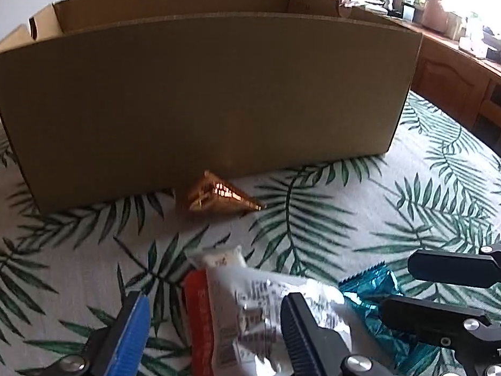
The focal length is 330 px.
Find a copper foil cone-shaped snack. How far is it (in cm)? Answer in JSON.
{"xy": [219, 198], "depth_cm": 19.4}
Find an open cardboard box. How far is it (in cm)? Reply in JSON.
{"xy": [198, 96], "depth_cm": 18.5}
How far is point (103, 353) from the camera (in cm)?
8.0
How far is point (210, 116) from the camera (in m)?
0.198
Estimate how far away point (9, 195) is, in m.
0.228
